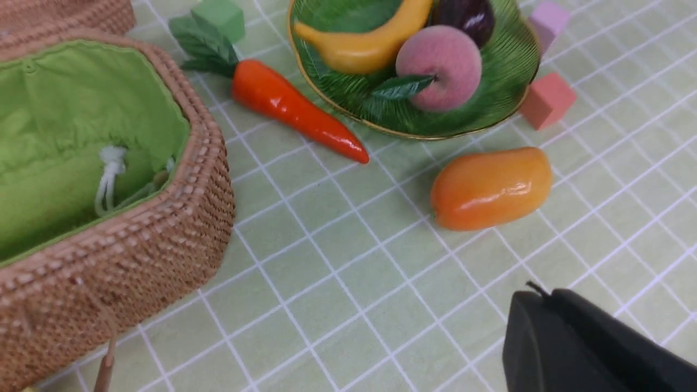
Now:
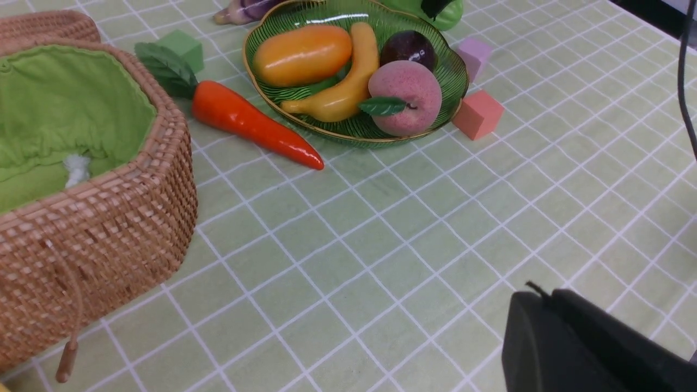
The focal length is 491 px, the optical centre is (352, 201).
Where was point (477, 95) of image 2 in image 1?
[549, 77]
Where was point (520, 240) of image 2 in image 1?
[577, 254]
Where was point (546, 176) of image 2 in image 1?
[615, 178]
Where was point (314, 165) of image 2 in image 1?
[358, 158]
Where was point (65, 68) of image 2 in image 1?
[96, 63]
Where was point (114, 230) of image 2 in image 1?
[146, 259]
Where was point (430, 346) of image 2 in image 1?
[469, 372]
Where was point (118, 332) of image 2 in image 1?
[154, 340]
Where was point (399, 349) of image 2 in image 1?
[436, 374]
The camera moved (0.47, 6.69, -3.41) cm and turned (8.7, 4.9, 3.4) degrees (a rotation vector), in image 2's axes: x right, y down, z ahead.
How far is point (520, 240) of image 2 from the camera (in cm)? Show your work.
Match in image 1: (577, 254)
Lens distortion: small
With the camera's turn undone = (577, 254) rotated by (-8.7, -4.9, -3.4) degrees = (538, 316)
Disparity in y = 316 - 240 = 76 px
Pixels from centre = 316 - 201 = 115 px
Depth = (focal length × move down - pixels from centre × move ahead) / disparity = (491 × 6.69 - 115 × (-3.41)) / 76 = (3284.79 - (-392.15)) / 76 = 3676.94 / 76 = 48.4 cm
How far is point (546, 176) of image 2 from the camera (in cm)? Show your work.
Match in image 1: (615, 178)
Lens distortion: small
With the camera's turn undone = (615, 178) rotated by (-8.7, -4.9, -3.4) degrees = (564, 238)
Disparity in y = 238 - 176 = 62 px
Pixels from centre = 238 - 201 = 37 px
Depth = (focal length × move down - pixels from centre × move ahead) / disparity = (491 × 6.69 - 37 × (-3.41)) / 62 = (3284.79 - (-126.17)) / 62 = 3410.96 / 62 = 55.0 cm
